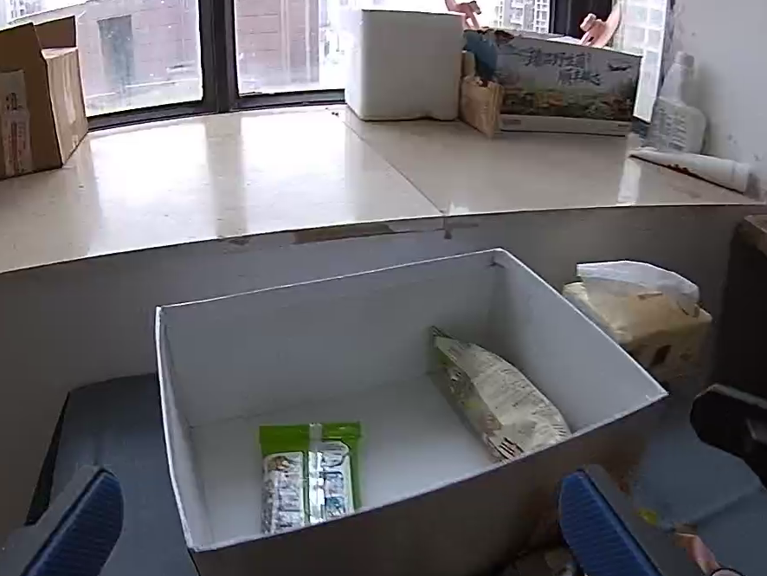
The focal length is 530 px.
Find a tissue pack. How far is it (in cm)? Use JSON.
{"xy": [641, 305], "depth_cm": 43.8}
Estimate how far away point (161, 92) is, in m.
0.87
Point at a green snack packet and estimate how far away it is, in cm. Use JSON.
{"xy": [311, 477], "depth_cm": 36.7}
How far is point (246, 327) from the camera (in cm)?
39.8
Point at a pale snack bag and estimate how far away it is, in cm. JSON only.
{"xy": [498, 396], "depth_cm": 39.5}
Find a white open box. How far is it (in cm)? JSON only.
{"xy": [355, 565], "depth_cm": 25.1}
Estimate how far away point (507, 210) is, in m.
0.50
